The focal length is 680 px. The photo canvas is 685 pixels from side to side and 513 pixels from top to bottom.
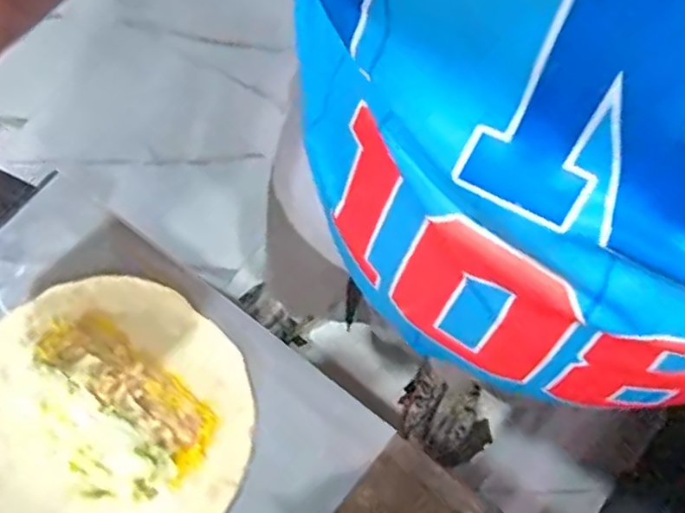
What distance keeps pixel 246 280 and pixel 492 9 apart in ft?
4.144

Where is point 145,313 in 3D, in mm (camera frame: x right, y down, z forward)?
(-171, 50, 585)

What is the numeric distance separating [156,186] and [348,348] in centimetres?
54.1

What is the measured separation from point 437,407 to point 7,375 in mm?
902

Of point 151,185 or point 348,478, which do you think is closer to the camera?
point 348,478

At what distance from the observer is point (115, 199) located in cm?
143.6

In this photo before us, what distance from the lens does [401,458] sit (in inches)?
22.12

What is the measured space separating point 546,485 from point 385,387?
1.180 feet

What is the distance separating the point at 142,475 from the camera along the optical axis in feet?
1.743

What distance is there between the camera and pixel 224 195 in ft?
4.902

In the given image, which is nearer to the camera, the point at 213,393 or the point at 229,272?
the point at 213,393

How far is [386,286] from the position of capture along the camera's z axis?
1.201 feet

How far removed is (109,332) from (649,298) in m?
0.450

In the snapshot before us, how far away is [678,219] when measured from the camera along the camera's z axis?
0.233m

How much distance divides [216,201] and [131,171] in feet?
0.618

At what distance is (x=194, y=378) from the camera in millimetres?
571

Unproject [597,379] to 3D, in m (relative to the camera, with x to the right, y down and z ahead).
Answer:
(0.122, 0.059, 0.327)

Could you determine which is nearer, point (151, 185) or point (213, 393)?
point (213, 393)

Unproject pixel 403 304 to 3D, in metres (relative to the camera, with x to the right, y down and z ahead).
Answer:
(0.032, 0.026, 0.364)

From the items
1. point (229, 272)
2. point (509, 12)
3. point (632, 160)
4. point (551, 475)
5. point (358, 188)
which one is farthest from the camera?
point (229, 272)

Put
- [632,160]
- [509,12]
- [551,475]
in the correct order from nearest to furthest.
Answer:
[509,12] → [632,160] → [551,475]

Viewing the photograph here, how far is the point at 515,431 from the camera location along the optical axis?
138.3 cm

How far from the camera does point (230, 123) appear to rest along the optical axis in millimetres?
1533
